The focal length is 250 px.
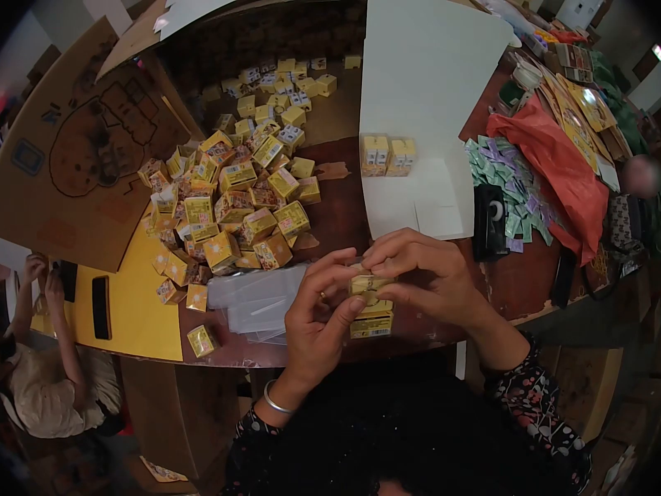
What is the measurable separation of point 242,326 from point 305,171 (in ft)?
0.997

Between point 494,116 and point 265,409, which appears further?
point 494,116

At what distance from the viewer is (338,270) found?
236 mm

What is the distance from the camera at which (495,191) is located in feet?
1.406

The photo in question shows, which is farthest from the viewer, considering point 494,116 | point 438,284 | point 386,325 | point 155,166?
point 494,116

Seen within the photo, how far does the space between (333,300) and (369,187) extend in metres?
0.283

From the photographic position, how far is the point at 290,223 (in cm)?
41.4

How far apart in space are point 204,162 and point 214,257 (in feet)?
0.500

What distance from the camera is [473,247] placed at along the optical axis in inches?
18.08

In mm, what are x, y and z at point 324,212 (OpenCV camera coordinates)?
(-12, -70, 495)

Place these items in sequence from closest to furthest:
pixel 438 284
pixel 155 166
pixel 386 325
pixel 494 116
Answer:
pixel 438 284 < pixel 386 325 < pixel 155 166 < pixel 494 116

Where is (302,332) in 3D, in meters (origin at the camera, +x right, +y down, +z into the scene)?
(-0.027, 0.082, 0.238)

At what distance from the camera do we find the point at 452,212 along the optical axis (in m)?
0.479

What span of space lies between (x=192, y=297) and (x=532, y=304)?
2.376 feet

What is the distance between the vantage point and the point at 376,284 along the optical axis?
25.1 centimetres

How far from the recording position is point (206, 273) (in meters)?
0.434

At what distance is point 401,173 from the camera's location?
48.6 centimetres

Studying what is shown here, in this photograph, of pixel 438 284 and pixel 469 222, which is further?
pixel 469 222

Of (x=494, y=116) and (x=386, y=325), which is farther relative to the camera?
(x=494, y=116)

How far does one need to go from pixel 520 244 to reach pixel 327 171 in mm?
469

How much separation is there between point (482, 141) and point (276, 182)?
515 millimetres

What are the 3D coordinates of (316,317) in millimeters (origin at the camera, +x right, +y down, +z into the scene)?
(-16, 78, 279)

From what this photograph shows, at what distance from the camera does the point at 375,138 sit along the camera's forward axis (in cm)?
43.1
